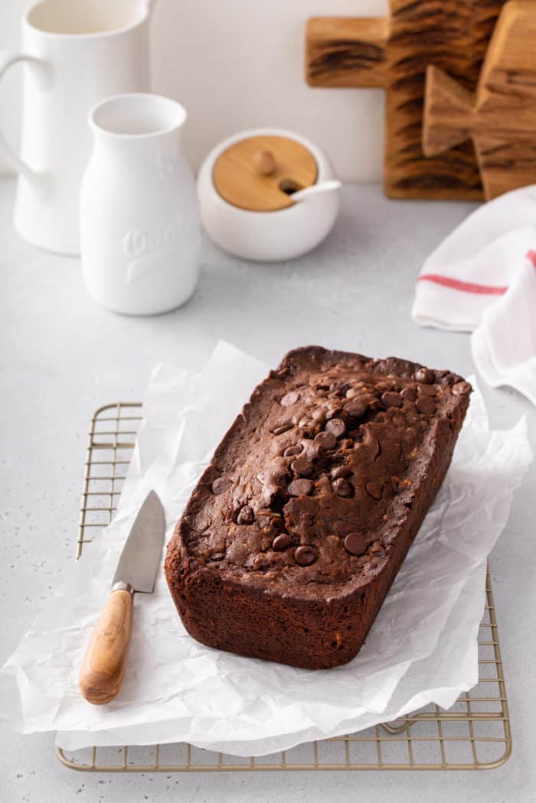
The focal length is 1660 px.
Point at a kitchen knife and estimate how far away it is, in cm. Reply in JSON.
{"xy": [120, 605], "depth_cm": 93.7}
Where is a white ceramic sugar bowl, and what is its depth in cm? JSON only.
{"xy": [266, 194], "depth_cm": 120.1}
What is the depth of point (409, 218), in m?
1.277
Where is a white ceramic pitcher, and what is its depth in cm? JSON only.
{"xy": [139, 208], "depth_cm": 113.0}
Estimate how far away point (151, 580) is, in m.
0.967
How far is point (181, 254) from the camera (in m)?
1.158
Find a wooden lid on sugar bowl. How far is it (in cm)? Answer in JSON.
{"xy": [263, 173], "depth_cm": 120.8}
